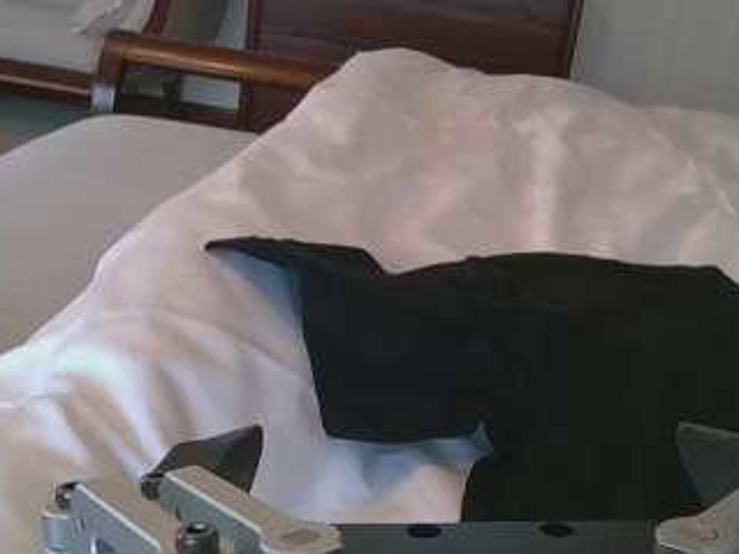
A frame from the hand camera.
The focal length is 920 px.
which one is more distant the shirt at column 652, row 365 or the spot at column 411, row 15 the spot at column 411, row 15
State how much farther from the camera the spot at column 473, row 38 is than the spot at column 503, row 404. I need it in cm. approx. 273.5 centimetres
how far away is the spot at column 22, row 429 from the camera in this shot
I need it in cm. approx. 32.7 centimetres
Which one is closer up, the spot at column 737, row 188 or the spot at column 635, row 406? the spot at column 635, row 406
